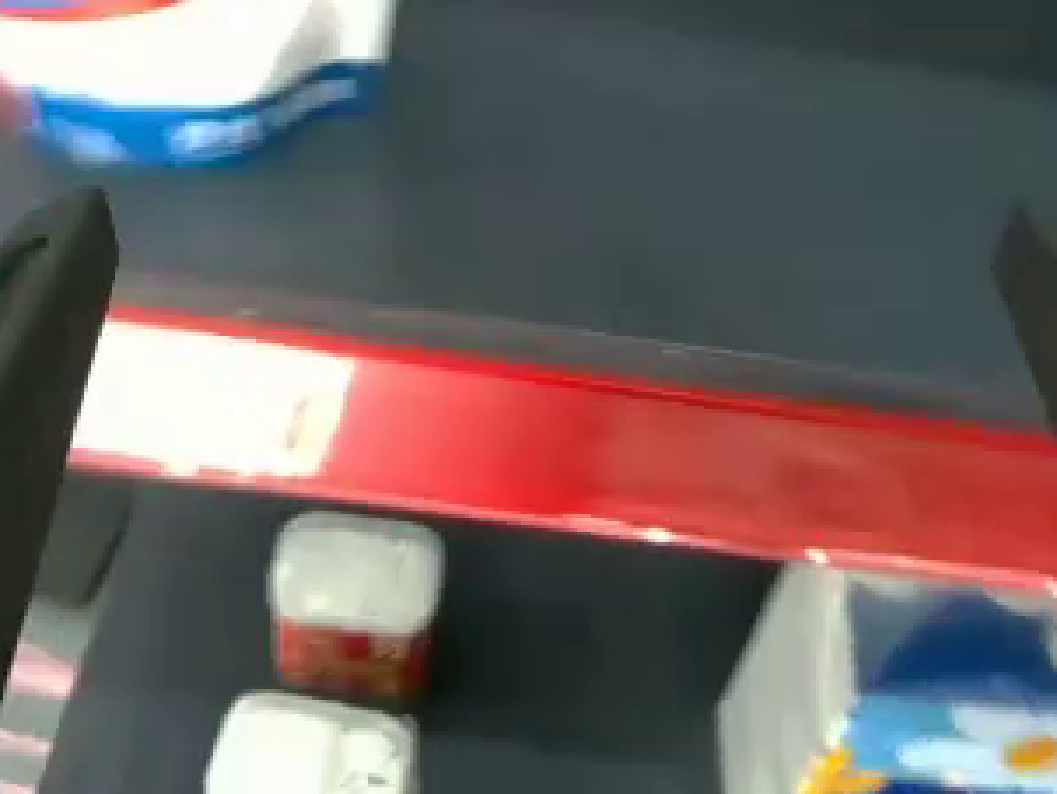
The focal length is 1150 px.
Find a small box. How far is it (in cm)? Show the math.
Pixel: (313, 767)
Edge pixels: (208, 785), (414, 785)
Size in the image = 414 - 208 = 206 px
Actual size ~ 9.8 cm
Distance = focal length * actual size / size in the image = 1150 * 9.8 / 206 = 54.7 cm
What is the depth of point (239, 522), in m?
0.733
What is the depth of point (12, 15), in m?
0.284
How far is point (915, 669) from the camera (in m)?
0.465
